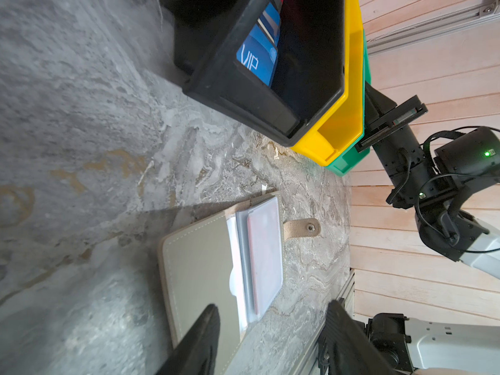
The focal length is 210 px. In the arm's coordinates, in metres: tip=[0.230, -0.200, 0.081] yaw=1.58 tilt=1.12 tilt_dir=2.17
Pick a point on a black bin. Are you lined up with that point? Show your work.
Black bin: at (232, 84)
Where the gripper would land, going straight down: (185, 291)
Error right in the picture ~ 0.004 m
Error up in the picture ~ 0.108 m
Picture right, in the arm's axes = (cos(yaw), sin(yaw)) = (cos(1.58), sin(1.58)) = (-0.009, 1.000)
Picture up, in the arm's axes = (-sin(yaw), cos(yaw)) = (-1.000, -0.009)
Move = error right * picture right + error up * picture up = 0.004 * (-0.009, 1.000) + 0.108 * (-1.000, -0.009) = (-0.108, 0.003) m
Target = tip + move = (0.230, -0.200) + (-0.108, 0.003) = (0.122, -0.197) m
Distance to move = sqrt((-0.108)**2 + 0.003**2) = 0.108 m
Lined up (within 0.02 m)? 0.108 >= 0.02, so no
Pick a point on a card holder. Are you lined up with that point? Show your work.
Card holder: at (199, 259)
Where the gripper would land, going straight down: (185, 291)
Error right in the picture ~ 0.010 m
Error up in the picture ~ 0.014 m
Picture right, in the arm's axes = (cos(yaw), sin(yaw)) = (cos(1.58), sin(1.58)) = (-0.009, 1.000)
Picture up, in the arm's axes = (-sin(yaw), cos(yaw)) = (-1.000, -0.009)
Move = error right * picture right + error up * picture up = 0.010 * (-0.009, 1.000) + 0.014 * (-1.000, -0.009) = (-0.014, 0.010) m
Target = tip + move = (0.230, -0.200) + (-0.014, 0.010) = (0.216, -0.190) m
Distance to move = sqrt((-0.014)**2 + 0.010**2) = 0.017 m
Lined up (within 0.02 m)? 0.017 < 0.02, so yes
